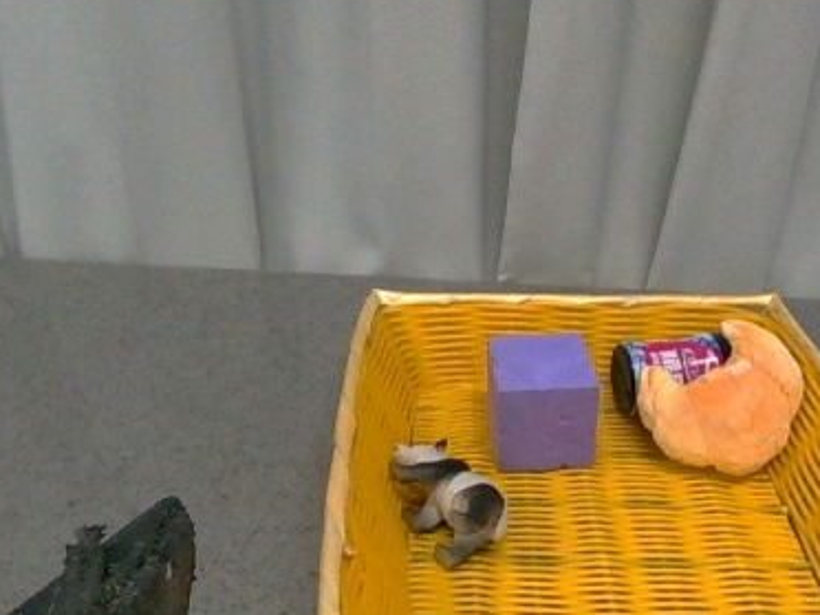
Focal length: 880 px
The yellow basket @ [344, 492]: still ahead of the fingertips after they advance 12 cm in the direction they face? yes
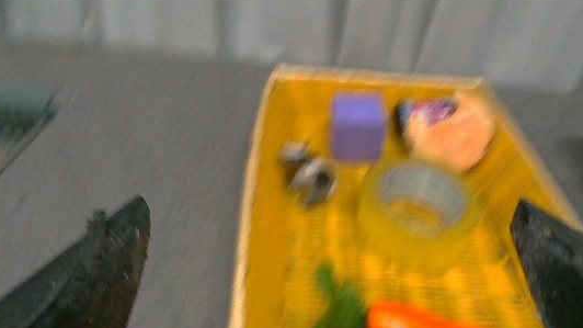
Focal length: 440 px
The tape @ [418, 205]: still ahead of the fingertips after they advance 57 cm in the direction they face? no
